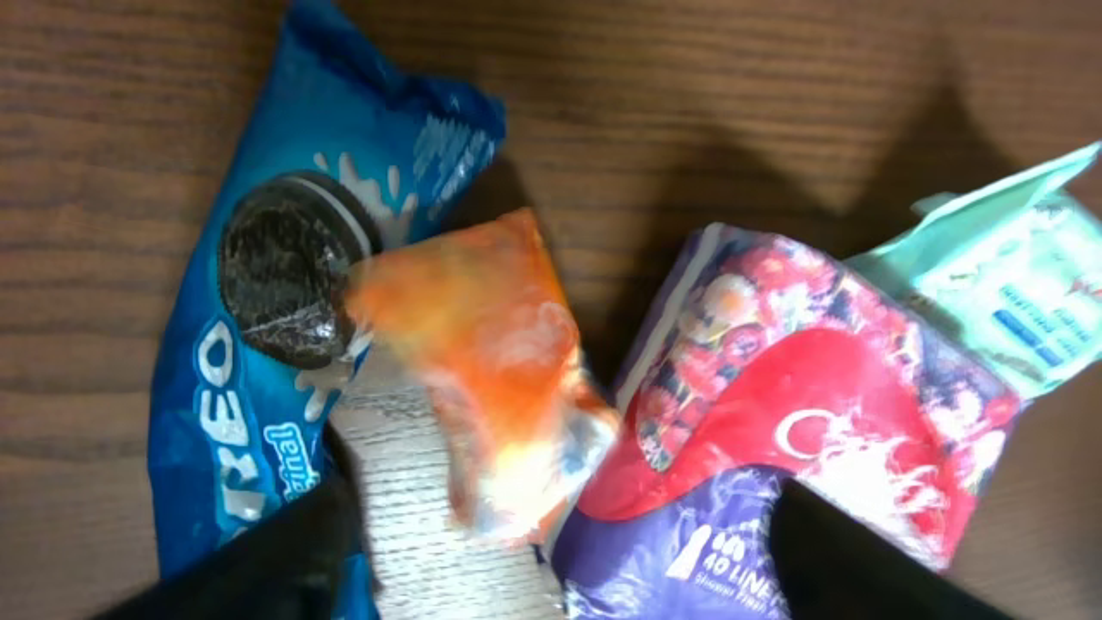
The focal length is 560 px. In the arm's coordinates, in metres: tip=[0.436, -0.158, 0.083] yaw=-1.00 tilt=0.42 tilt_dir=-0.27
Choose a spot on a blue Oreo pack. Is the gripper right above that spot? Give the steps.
Blue Oreo pack: pixel (369, 143)
Spot straight below the gripper: (464, 365)
Gap right in the picture ≈ -0.026 m
Gap up in the picture ≈ 0.064 m
Picture right, in the arm's axes = (cos(yaw), sin(yaw)) = (cos(-1.00), sin(-1.00)) = (0.540, -0.841)
Picture up, in the arm's axes = (-sin(yaw), cos(yaw)) = (0.841, 0.540)
Move = gap right × picture right + gap up × picture up = -0.026 × (0.540, -0.841) + 0.064 × (0.841, 0.540) = (0.040, 0.056) m
Target = tip + move = (0.436, -0.158) + (0.040, 0.056) = (0.476, -0.102) m
Length of the move = √(0.040² + 0.056²) = 0.069 m
Lined up (within 0.02 m)? 0.069 ≥ 0.02, so no
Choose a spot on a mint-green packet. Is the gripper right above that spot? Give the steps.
Mint-green packet: pixel (992, 267)
Spot straight below the gripper: (464, 365)
Gap right in the picture ≈ 0.167 m
Gap up in the picture ≈ 0.033 m
Picture right, in the arm's axes = (cos(yaw), sin(yaw)) = (cos(-1.00), sin(-1.00)) = (0.540, -0.841)
Picture up, in the arm's axes = (-sin(yaw), cos(yaw)) = (0.841, 0.540)
Move = gap right × picture right + gap up × picture up = 0.167 × (0.540, -0.841) + 0.033 × (0.841, 0.540) = (0.118, -0.123) m
Target = tip + move = (0.436, -0.158) + (0.118, -0.123) = (0.554, -0.281) m
Length of the move = √(0.118² + (-0.123)²) = 0.170 m
Lined up (within 0.02 m)? 0.170 ≥ 0.02, so no
